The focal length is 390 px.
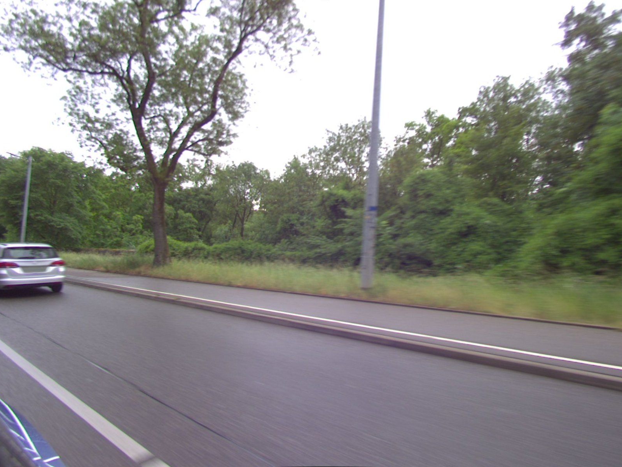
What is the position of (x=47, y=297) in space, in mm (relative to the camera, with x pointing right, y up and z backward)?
(-6966, -1662, -10608)

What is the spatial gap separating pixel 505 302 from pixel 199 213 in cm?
5728

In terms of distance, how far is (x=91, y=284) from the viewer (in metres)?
13.7

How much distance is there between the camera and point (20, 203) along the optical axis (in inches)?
1397

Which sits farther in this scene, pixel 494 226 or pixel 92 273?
pixel 92 273

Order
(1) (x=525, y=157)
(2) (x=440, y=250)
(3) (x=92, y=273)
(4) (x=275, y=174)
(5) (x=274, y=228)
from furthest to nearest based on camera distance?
(4) (x=275, y=174), (5) (x=274, y=228), (3) (x=92, y=273), (1) (x=525, y=157), (2) (x=440, y=250)

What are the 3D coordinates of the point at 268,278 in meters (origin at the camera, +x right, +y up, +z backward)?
(-1.34, -1.36, -12.33)

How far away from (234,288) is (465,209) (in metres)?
8.29

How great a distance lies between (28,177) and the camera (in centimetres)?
3601

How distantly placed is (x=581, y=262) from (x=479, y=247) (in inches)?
120

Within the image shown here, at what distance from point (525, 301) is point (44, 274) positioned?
11.4m

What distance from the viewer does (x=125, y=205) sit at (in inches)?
2229

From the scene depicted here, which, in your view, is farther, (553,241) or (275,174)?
(275,174)

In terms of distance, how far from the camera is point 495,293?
793cm

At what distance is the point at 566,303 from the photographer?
698 cm

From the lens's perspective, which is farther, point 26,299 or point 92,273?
point 92,273

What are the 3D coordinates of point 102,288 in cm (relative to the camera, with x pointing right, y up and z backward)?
(-659, -168, -1259)

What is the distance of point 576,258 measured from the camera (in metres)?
9.05

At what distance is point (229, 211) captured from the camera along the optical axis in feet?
198

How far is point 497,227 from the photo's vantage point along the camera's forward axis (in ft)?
41.5

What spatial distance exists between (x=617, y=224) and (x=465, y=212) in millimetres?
4499

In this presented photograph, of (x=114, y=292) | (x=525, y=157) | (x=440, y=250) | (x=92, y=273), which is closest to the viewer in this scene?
(x=114, y=292)

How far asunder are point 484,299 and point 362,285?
2.94 meters
